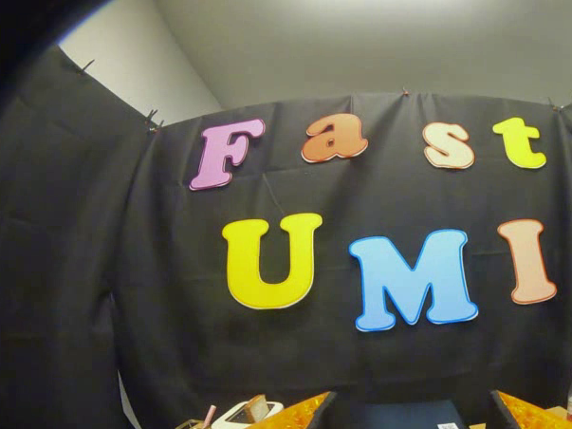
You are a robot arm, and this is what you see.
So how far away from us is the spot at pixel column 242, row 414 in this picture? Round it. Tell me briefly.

Estimated at 55 cm.

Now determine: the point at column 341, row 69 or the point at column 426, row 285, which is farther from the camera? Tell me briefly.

I'd go with the point at column 341, row 69.

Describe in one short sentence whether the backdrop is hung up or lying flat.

The backdrop is hung up like a curtain.

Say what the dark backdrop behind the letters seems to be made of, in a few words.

Black fabric

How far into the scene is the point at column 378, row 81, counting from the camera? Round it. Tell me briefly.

Roughly 258 cm from the viewpoint.

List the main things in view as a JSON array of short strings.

["black backdrop", "colourful cut-out letters", "pale wall and ceiling", "orange-yellow gripper fingers", "white object at the bottom edge", "dark flat object at the bottom edge"]

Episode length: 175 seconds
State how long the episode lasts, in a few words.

175 seconds

